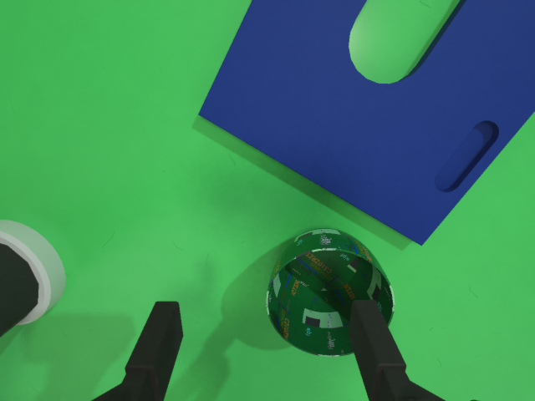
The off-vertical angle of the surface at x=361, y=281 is 22°.
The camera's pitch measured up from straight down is 19°.
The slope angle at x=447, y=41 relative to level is 0°.
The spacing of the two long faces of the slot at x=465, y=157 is 0.6 inches.
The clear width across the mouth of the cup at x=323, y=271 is 2.8 inches.
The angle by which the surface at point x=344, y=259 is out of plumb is 90°.
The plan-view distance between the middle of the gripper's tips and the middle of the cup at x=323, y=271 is 1.7 inches.
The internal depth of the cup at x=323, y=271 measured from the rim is 2.1 inches.
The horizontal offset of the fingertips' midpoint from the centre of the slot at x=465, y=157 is 4.9 inches.
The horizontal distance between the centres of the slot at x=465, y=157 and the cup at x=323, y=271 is 4.5 inches.
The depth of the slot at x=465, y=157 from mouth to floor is 0.3 inches.
